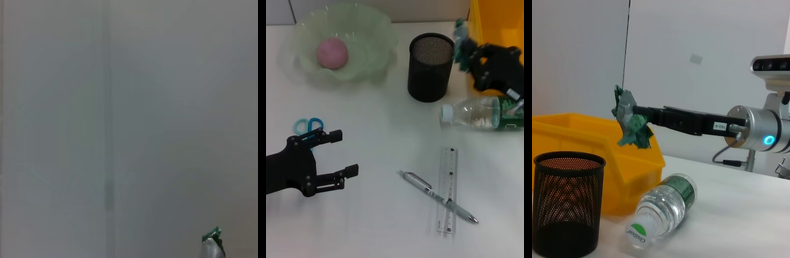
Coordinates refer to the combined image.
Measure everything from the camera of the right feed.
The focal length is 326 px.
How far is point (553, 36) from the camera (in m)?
0.62
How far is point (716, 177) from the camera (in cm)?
73.2
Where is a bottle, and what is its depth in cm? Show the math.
Position in the image: (661, 215)
Opposite edges: (647, 192), (674, 229)
Apparent span = √((674 − 647)² + (229 − 192)²) = 46 px
True span ≈ 6.0 cm
Distance from the camera = focal length × true span ÷ apparent span = 326 × 6.0 ÷ 46 = 42.5 cm
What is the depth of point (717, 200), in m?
0.60
